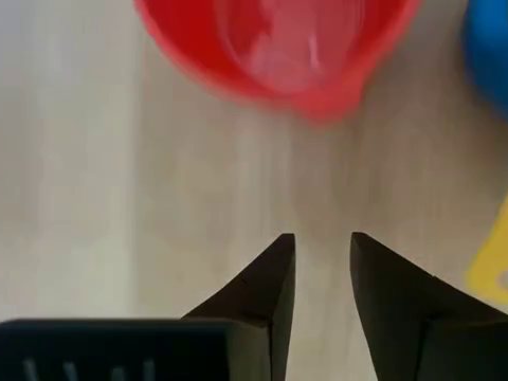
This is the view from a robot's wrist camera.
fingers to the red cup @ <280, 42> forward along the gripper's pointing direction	50 mm.
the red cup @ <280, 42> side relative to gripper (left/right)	Left.
